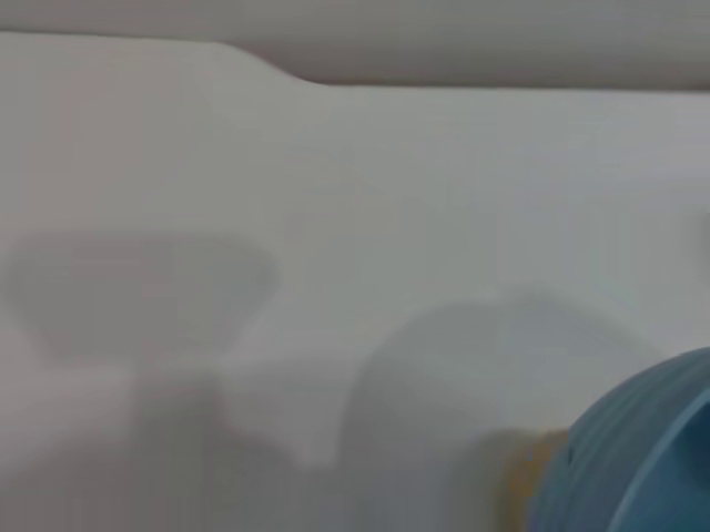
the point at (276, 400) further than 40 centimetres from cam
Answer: No
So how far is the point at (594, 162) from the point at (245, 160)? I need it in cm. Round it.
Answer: 21
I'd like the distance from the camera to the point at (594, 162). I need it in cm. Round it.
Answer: 40
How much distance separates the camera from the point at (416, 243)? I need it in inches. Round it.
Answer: 13
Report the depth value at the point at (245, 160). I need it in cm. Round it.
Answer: 33
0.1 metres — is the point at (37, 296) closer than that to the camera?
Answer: No
